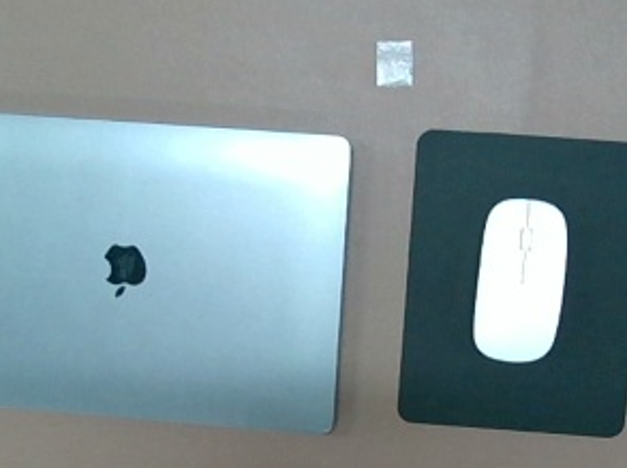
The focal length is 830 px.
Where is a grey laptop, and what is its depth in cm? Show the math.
Position in the image: (140, 270)
Edge pixels: (118, 415), (137, 123)
Size in pixels = sqrt((137 - 118)^2 + (415 - 123)^2) = 293 px
Actual size: about 21.0 cm
Depth = focal length * actual size / size in pixels = 830 * 21.0 / 293 = 59.5 cm
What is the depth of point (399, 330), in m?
0.59
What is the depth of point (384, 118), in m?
0.57
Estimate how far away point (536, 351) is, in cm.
59.0
